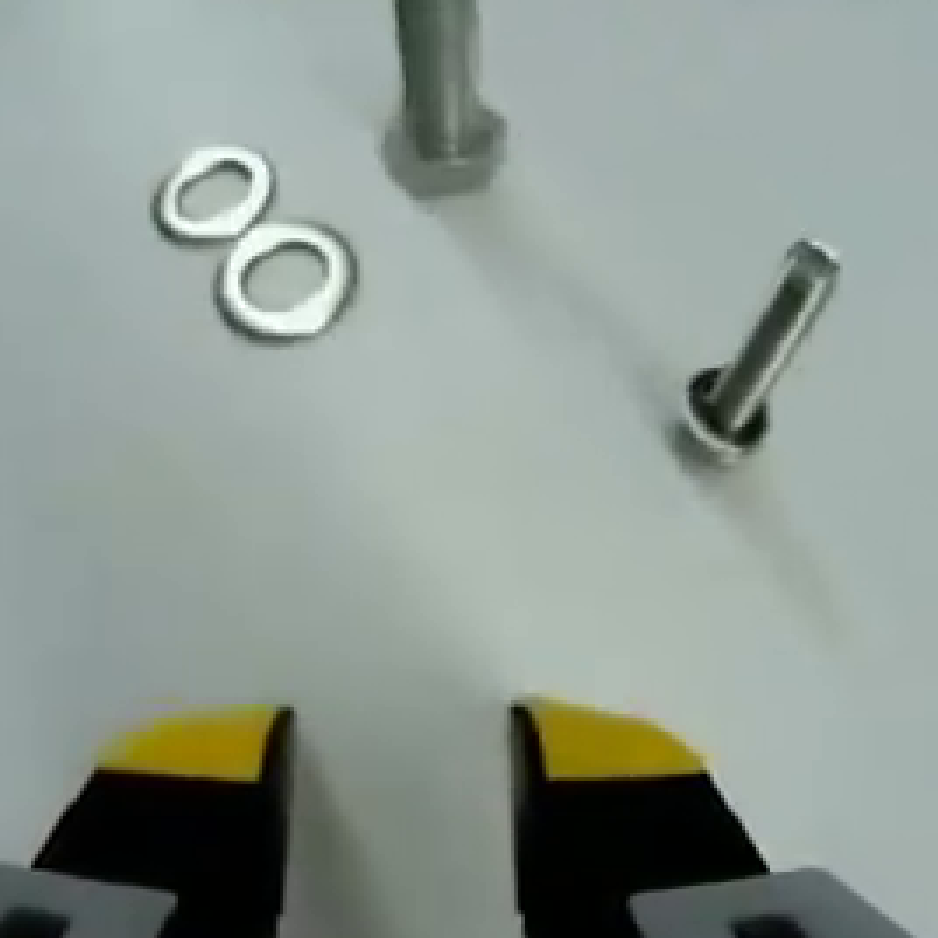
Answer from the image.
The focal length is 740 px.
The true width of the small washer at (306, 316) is 34mm.
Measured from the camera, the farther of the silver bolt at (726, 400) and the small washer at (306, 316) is the small washer.
